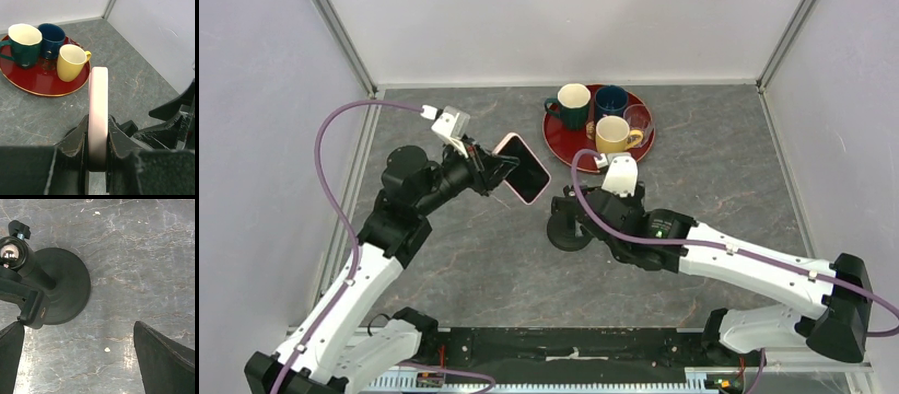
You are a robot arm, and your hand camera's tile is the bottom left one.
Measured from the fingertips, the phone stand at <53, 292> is 169 mm away.
